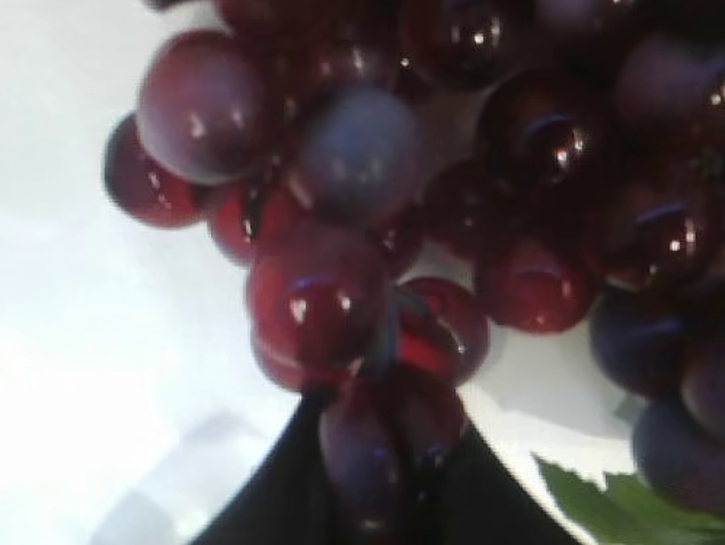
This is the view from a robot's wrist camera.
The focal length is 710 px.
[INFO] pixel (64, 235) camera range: 0.14 m.
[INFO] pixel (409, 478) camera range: 0.09 m.
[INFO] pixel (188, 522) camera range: 0.16 m.
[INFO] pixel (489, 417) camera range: 0.15 m.
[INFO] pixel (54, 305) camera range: 0.14 m.
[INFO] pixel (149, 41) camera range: 0.13 m.
